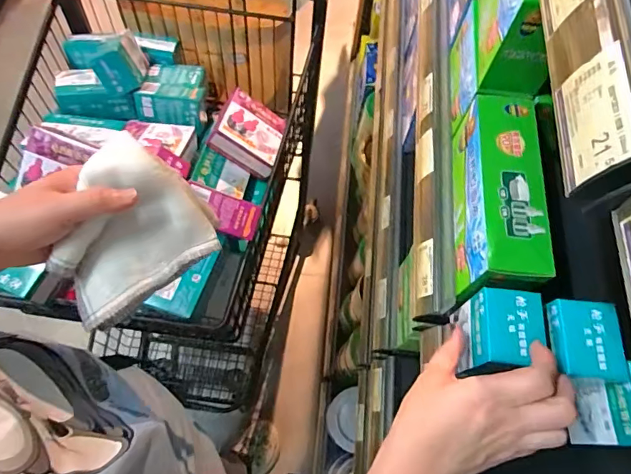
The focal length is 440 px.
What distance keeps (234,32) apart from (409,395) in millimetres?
693

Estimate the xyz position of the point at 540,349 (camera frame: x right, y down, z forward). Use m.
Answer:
(0.165, 0.083, 0.322)

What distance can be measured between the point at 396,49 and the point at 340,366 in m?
0.843

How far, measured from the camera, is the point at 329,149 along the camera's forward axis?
6.892 ft

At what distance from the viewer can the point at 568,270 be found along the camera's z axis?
0.442 meters

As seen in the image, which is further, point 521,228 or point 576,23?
point 521,228

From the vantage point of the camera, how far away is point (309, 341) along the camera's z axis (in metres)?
1.499

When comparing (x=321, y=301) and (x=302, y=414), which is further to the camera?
(x=321, y=301)

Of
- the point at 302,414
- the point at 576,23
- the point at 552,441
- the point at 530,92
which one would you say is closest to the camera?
the point at 576,23

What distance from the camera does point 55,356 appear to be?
0.397m

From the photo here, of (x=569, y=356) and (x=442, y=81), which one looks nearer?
(x=569, y=356)

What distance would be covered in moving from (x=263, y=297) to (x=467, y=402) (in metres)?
1.001

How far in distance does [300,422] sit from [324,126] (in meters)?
1.294

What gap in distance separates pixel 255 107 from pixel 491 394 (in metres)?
0.581

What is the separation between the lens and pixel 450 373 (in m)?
0.347

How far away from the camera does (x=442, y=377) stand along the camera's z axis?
0.346 metres

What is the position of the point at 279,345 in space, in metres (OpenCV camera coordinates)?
(-0.130, 0.389, 1.573)

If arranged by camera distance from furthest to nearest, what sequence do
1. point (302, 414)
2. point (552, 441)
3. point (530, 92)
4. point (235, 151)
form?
point (302, 414) > point (235, 151) > point (530, 92) > point (552, 441)

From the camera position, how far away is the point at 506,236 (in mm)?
377

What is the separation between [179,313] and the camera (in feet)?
1.813

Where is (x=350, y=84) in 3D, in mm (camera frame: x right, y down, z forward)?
(136, -587, 1687)

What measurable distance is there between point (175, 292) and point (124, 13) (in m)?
0.559

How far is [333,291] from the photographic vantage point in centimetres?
148.6
